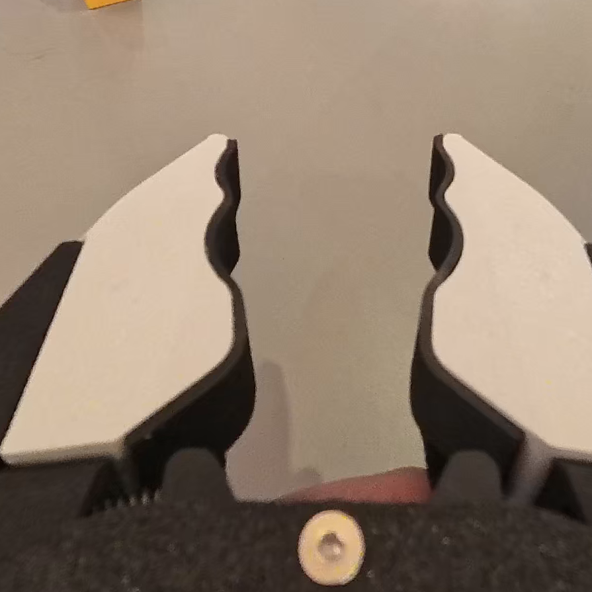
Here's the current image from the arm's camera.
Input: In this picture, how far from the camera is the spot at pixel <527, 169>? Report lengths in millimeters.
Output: Estimated at 271 millimeters.
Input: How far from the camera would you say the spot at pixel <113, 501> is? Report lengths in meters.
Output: Close to 0.07 meters.
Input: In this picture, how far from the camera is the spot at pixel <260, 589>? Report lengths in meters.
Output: It's about 0.05 meters away.
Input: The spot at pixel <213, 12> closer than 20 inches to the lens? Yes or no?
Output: Yes
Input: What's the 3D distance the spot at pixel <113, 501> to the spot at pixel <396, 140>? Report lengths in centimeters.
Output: Approximately 24 centimeters.
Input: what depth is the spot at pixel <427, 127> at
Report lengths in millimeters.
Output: Close to 277 millimeters.
